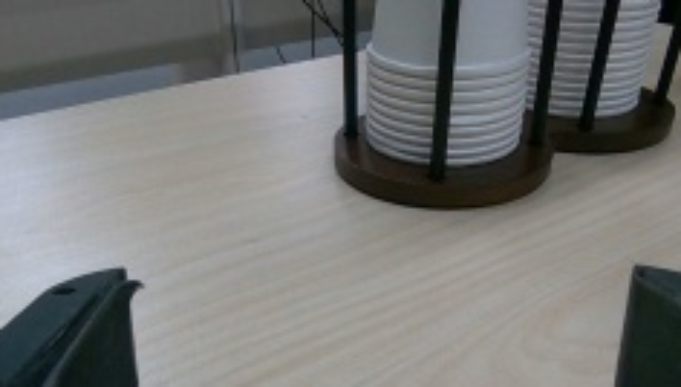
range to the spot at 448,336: 201 millimetres
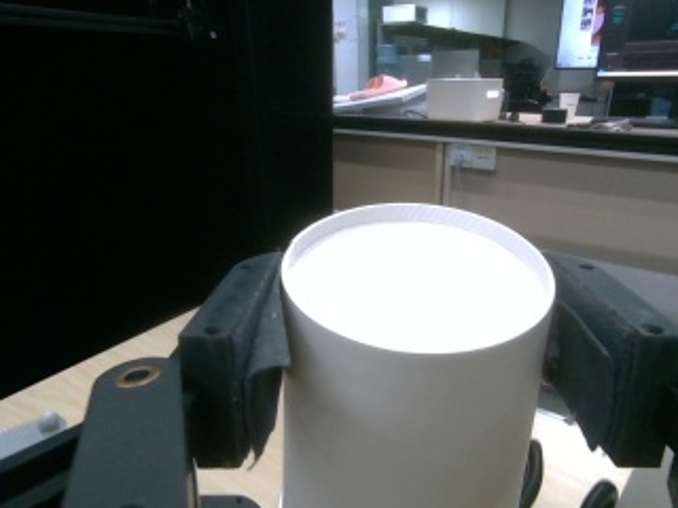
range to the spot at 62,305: 1268 millimetres
